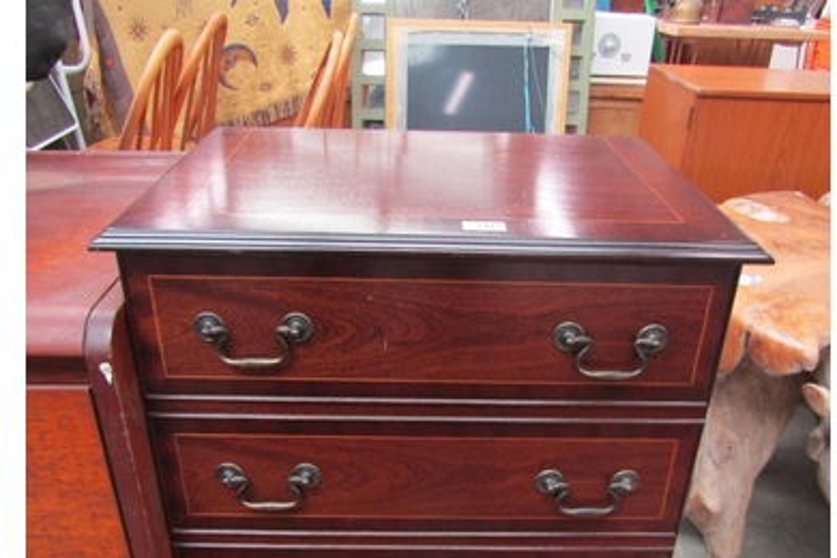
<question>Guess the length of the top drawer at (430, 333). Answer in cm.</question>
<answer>58.2 cm</answer>
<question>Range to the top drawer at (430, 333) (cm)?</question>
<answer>88.4 cm</answer>
